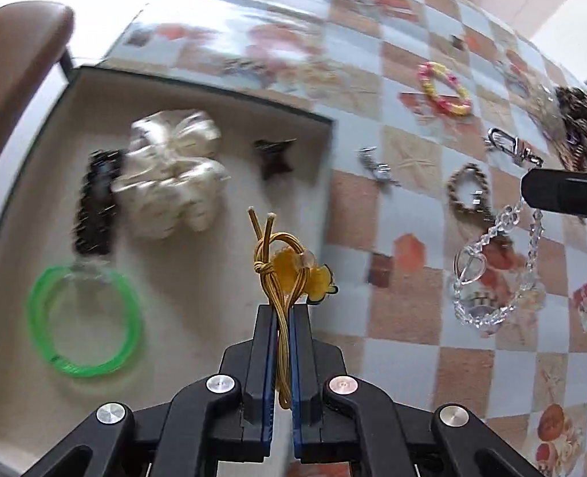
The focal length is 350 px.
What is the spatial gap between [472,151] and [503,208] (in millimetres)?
69

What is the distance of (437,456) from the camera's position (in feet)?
0.20

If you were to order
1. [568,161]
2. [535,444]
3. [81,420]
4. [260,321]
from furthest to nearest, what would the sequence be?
[568,161], [535,444], [81,420], [260,321]

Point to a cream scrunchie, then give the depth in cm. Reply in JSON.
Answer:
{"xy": [169, 177], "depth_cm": 20.7}

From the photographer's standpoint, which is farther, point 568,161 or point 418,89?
point 568,161

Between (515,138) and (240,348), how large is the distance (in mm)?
420

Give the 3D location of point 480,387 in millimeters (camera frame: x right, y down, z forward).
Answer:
(161, 130, 254)

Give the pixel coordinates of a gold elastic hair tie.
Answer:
[278,268]

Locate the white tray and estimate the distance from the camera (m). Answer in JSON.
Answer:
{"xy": [12, 383], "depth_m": 0.168}

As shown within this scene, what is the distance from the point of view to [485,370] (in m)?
0.26

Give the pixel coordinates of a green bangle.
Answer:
(83, 328)

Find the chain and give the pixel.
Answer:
(493, 268)

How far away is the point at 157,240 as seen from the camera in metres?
0.22

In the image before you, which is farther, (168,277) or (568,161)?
(568,161)

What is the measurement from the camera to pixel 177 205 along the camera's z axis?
0.679 feet

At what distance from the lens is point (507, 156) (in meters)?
0.35

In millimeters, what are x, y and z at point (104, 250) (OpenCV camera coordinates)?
(-124, 9, 209)

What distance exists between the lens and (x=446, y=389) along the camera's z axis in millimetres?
247

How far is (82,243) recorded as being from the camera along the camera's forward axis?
203 millimetres

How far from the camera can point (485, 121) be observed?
0.35 metres

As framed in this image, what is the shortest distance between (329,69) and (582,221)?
15.28 inches

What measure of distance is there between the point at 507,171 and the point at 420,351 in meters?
0.23

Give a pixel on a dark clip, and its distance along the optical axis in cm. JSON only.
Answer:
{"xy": [275, 160], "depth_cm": 25.0}
